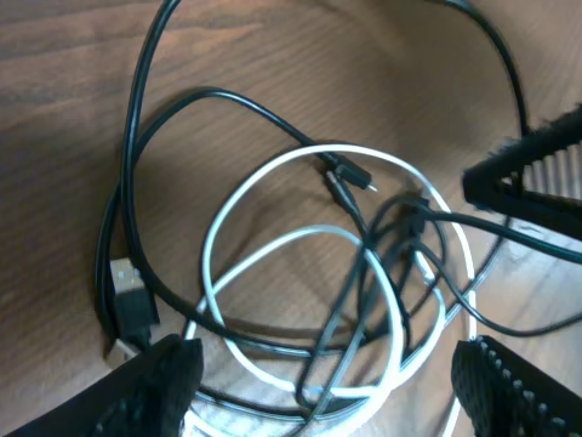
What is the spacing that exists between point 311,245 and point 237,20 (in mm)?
125

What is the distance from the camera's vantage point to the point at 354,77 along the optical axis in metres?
0.240

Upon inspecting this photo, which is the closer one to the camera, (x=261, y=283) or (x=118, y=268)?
(x=118, y=268)

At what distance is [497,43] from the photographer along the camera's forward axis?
0.321m

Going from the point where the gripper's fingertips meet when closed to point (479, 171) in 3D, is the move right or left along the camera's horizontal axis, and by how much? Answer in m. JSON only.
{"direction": "right", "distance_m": 0.082}

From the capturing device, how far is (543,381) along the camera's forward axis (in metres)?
0.066

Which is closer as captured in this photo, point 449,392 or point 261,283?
point 261,283

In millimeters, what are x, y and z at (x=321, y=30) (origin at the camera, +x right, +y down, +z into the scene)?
(19, -113, 235)

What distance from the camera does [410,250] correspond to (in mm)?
231

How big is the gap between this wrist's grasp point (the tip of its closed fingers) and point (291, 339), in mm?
97

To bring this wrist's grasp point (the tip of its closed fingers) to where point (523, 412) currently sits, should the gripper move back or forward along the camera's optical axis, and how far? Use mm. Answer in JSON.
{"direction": "back", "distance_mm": 28}

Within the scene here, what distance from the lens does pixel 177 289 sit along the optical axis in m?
0.171

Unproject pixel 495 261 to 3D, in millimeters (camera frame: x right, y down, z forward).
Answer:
(144, 30, 264)

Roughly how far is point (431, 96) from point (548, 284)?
173 mm

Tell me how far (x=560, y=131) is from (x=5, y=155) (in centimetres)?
21.4

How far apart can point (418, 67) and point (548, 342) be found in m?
0.223

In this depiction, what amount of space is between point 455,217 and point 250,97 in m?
0.143

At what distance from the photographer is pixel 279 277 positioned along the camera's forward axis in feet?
0.631

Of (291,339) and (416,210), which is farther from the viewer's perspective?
(416,210)

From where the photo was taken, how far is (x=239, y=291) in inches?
7.19

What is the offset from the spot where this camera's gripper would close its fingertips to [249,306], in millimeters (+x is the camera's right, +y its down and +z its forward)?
(-27, 6, 88)

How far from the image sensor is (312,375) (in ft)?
0.621

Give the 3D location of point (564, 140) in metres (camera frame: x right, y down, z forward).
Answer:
(0.110, -0.032, 0.148)

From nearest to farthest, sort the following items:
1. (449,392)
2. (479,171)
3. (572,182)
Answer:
(572,182) → (479,171) → (449,392)

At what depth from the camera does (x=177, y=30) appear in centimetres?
19.5

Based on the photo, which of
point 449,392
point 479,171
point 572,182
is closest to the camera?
point 572,182

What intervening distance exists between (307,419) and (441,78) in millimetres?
240
